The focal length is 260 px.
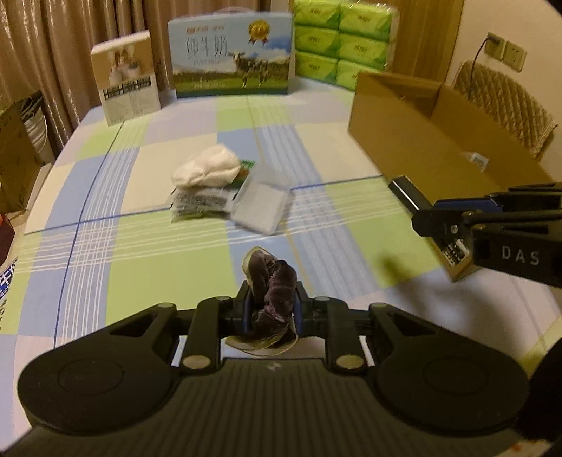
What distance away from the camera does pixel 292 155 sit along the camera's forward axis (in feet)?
1.38

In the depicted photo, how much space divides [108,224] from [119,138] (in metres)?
0.24

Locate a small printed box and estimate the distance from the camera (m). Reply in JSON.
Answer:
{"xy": [128, 77], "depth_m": 0.435}

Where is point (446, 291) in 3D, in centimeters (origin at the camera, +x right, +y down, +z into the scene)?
(20.7, 8.1, 26.0)

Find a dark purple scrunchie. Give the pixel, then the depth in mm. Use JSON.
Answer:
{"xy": [274, 291], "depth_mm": 136}

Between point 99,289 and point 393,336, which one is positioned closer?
point 393,336

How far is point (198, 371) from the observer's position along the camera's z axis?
57 millimetres

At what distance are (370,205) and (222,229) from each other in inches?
8.03

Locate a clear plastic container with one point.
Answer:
(261, 207)

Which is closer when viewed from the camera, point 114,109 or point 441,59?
point 114,109

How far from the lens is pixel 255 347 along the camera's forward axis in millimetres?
132

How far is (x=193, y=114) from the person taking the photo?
0.51m

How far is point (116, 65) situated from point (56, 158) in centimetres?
129.0

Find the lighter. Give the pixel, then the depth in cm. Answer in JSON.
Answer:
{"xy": [407, 193], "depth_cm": 18.0}

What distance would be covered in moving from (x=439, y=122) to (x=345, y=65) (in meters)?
0.30

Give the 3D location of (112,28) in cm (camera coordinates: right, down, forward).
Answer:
(-82.7, -100.1, 86.8)

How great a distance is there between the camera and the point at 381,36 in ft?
1.55

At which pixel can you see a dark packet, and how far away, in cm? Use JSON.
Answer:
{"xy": [200, 204], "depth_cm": 31.6}

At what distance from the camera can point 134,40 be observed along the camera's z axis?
0.39 metres

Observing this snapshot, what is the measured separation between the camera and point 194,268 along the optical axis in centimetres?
27.8

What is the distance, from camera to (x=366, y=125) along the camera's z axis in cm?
40.6

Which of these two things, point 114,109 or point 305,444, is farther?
point 114,109

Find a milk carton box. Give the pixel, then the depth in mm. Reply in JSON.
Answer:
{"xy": [231, 59], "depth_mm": 506}
